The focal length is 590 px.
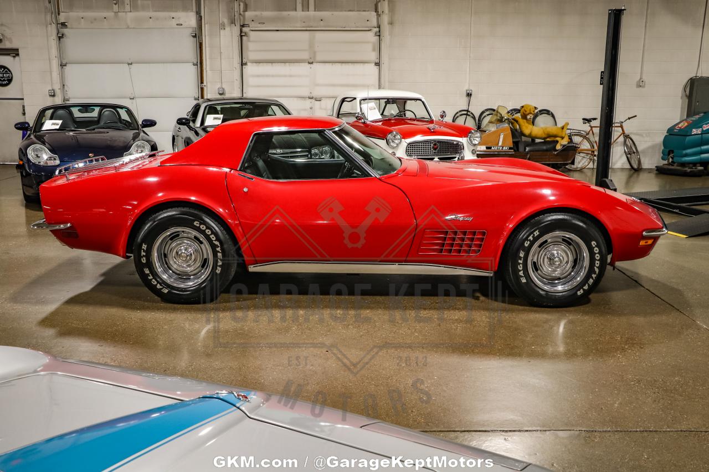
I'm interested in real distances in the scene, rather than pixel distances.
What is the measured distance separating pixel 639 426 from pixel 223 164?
287 centimetres

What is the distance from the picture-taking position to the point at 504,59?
44.0ft

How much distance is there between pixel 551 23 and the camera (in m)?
13.2

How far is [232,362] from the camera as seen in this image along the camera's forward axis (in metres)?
3.19

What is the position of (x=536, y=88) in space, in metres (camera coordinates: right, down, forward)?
(4.16, -3.37, 13.53)

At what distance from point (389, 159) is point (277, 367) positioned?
5.95 feet

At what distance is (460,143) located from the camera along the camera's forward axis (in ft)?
26.9

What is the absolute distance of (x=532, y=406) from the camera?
9.03 feet

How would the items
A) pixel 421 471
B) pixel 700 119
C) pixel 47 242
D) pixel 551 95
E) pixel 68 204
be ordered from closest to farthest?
1. pixel 421 471
2. pixel 68 204
3. pixel 47 242
4. pixel 700 119
5. pixel 551 95

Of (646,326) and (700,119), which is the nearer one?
(646,326)

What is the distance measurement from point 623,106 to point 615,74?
6460mm

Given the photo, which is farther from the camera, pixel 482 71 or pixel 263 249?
pixel 482 71

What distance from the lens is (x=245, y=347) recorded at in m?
3.39

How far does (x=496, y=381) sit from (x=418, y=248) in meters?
1.12

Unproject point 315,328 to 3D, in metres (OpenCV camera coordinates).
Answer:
(-0.24, 0.58, 3.68)

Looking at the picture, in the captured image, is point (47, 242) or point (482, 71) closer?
point (47, 242)

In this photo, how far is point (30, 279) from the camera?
4.69 metres

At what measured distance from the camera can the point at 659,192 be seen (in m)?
8.45

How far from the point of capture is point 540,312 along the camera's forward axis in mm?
3949

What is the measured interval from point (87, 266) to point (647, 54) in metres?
12.8

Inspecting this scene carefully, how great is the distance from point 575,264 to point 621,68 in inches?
438

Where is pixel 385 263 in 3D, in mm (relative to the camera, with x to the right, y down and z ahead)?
(207, 184, 3926)

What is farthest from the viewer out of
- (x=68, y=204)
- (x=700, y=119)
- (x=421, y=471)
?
(x=700, y=119)
